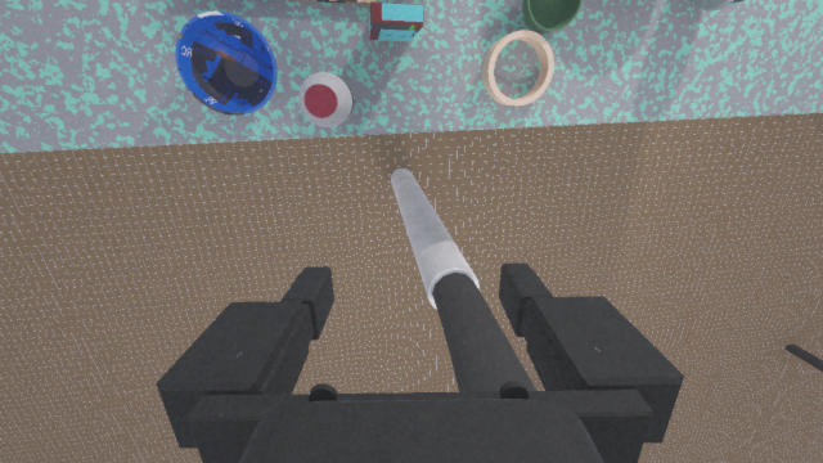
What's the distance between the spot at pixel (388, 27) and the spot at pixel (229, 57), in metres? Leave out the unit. 0.213
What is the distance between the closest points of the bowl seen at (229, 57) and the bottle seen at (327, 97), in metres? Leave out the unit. 0.036
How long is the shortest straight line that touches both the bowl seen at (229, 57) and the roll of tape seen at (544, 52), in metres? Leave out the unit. 0.264
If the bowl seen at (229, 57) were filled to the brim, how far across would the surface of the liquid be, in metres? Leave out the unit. 0.100
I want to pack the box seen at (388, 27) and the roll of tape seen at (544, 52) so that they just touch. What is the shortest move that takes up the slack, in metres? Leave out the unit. 0.105
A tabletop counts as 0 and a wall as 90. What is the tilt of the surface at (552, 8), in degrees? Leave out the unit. 0
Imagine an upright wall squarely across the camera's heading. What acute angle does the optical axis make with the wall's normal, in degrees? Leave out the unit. 67
